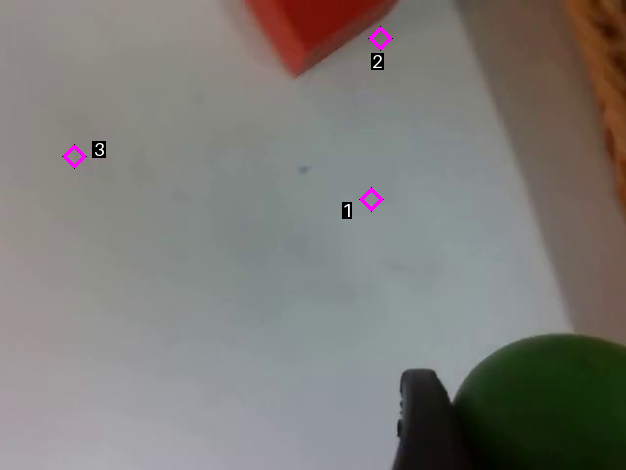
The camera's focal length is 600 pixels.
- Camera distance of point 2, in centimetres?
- roughly 26.2 centimeters
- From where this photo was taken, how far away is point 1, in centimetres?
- roughly 26.6 centimeters
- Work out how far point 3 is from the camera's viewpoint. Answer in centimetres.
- roughly 25.1 centimeters
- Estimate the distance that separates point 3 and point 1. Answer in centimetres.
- roughly 12.6 centimeters
